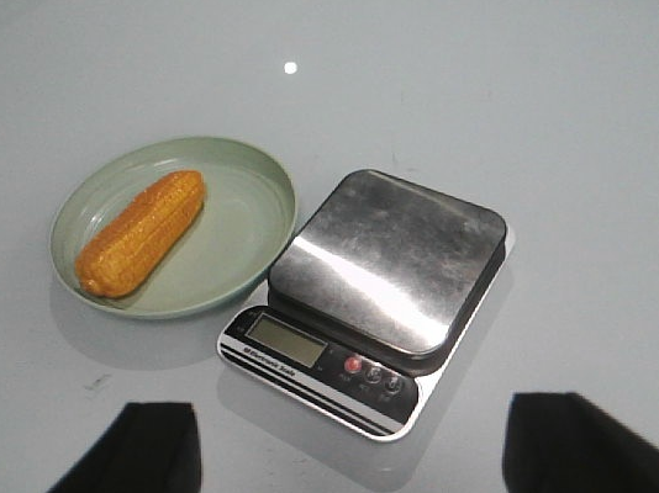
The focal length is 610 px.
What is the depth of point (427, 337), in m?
0.386
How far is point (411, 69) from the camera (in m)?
0.647
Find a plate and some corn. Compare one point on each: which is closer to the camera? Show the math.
Plate: at (244, 226), depth ~ 50.4 cm
Corn: at (121, 256), depth ~ 44.5 cm
Compare the depths: 44.5 < 50.4
Closer to the camera: corn
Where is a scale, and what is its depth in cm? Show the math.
Position in the image: (357, 318)
Opposite edges: (286, 247), (460, 341)
Size in pixels = sqrt((460 - 286)**2 + (341 - 247)**2) = 198 px
True size ~ 14.0 cm
Distance = focal length * true size / size in pixels = 610 * 14.0 / 198 = 43.1 cm
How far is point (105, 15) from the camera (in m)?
0.766
